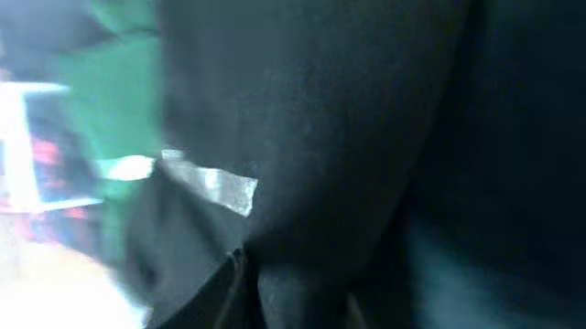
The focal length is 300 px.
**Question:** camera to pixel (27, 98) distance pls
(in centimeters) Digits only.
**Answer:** 18.8

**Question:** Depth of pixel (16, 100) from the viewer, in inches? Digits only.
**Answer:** 7.3

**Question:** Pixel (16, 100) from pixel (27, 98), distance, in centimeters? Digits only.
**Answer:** 0.6

